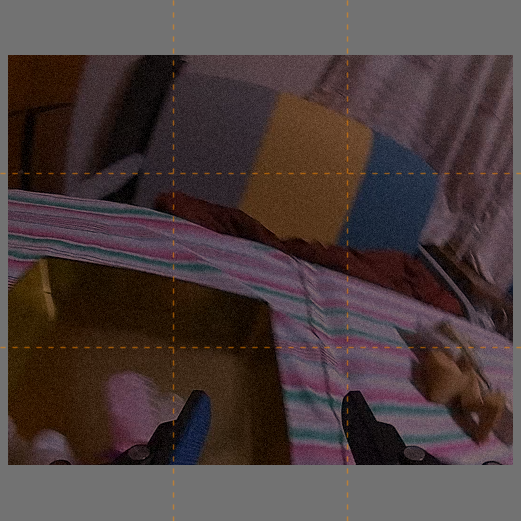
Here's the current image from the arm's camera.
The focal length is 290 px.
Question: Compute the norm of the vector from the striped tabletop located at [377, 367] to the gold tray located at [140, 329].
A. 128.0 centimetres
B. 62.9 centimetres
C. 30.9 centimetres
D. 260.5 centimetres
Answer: C.

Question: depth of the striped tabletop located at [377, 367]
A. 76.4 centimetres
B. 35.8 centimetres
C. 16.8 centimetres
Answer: B.

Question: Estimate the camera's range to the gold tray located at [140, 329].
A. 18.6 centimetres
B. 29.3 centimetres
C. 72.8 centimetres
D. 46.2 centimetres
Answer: B.

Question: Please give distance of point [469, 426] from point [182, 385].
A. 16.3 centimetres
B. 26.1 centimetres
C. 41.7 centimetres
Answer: C.

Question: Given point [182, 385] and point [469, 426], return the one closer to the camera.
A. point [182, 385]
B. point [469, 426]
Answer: A.

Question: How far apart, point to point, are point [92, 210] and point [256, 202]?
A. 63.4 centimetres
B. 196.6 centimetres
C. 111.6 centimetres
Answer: A.

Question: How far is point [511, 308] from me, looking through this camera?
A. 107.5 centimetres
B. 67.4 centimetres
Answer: A.

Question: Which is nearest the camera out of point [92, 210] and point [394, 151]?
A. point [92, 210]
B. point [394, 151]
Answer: A.

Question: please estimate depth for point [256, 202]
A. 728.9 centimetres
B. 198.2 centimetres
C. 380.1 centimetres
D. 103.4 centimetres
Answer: D.

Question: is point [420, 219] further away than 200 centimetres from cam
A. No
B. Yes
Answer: A.

